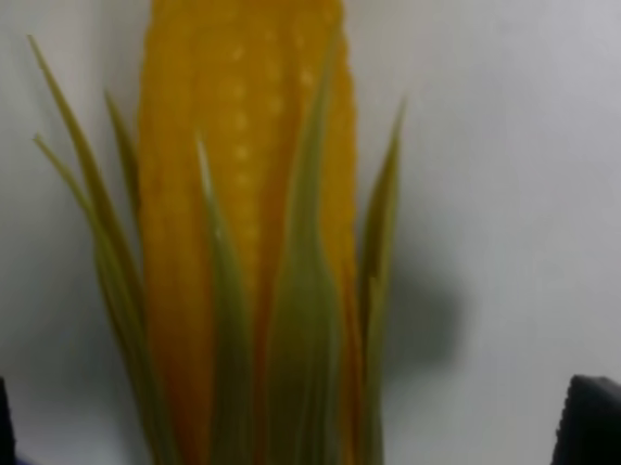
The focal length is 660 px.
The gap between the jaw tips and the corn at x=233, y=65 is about 0.064 meters.
